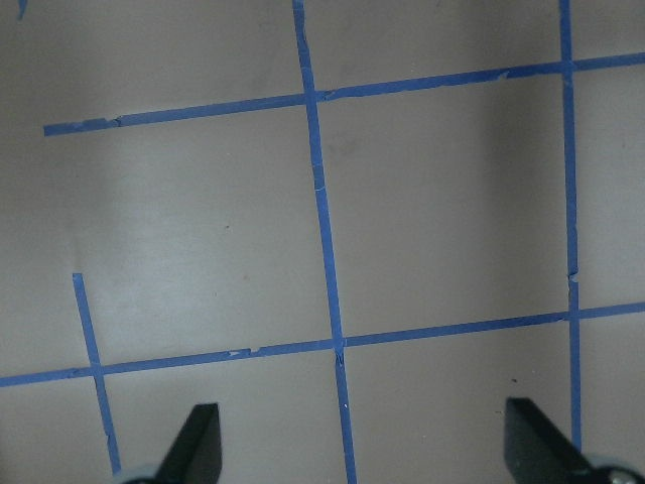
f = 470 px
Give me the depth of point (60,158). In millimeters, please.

Around 439 mm

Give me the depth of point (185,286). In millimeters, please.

Around 461 mm

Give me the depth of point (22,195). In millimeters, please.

Around 444 mm

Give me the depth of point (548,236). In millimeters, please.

Around 455 mm

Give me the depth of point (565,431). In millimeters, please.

Around 491 mm

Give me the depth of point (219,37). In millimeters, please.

Around 422 mm

